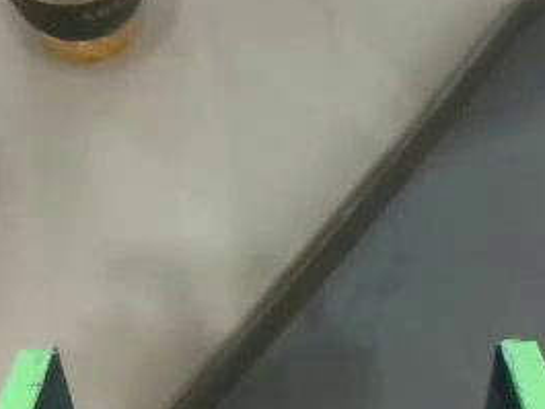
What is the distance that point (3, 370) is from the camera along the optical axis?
1.220 feet

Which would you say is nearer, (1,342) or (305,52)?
(1,342)

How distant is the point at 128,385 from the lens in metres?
0.380

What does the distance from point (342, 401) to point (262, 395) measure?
4.4 cm

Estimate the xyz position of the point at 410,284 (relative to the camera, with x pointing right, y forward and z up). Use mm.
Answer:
(75, 403, -45)

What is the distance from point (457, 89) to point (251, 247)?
0.468 feet

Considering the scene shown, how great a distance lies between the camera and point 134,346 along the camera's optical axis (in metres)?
0.383

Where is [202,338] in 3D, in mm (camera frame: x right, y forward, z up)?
(-37, 388, -71)

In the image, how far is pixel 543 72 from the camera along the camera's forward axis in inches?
16.92

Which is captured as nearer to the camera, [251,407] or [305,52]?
[251,407]

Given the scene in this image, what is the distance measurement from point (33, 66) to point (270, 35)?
134 mm

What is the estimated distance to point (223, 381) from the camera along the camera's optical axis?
14.62 inches

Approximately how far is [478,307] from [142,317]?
0.606 feet

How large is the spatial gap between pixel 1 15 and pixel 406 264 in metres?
0.267

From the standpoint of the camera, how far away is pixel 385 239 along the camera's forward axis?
40.4 centimetres

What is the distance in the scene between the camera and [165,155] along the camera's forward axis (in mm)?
396

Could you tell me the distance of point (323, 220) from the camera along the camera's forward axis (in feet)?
1.324

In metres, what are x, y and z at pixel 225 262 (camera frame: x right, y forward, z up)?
(-0.025, 0.394, -0.031)

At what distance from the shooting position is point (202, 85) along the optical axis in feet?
1.324

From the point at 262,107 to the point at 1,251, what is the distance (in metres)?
0.162

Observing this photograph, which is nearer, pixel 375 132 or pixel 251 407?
pixel 251 407
